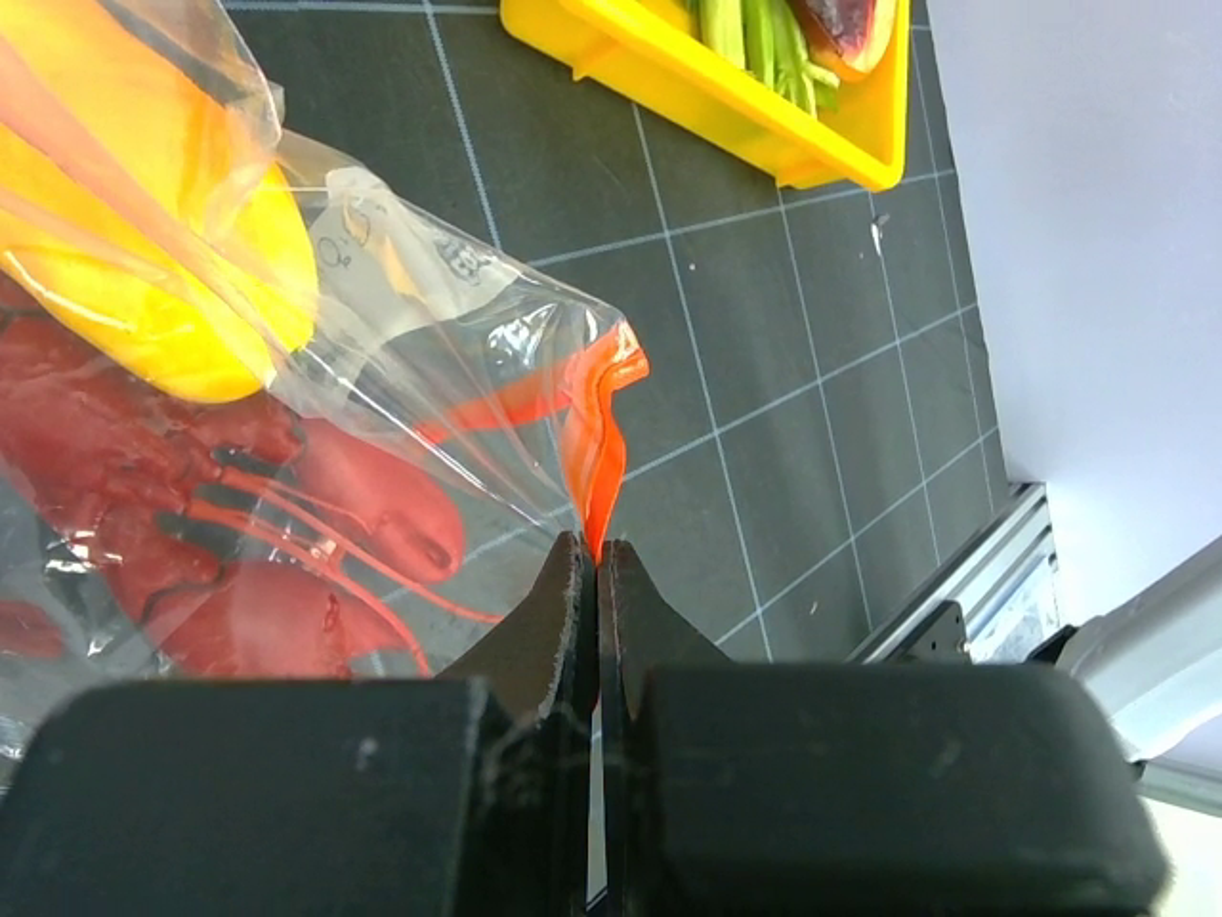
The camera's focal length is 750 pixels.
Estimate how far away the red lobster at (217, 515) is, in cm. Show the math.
Actual size ~ 8.3 cm
Opposite edges: (159, 646), (271, 397)
Apparent size = sqrt((271 - 159)**2 + (646 - 397)**2) = 273 px
Depth = focal length * actual size / apparent size = 750 * 8.3 / 273 = 22.8 cm
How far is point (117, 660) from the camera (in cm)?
22.2
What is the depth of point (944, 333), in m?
0.586
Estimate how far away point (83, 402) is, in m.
0.209
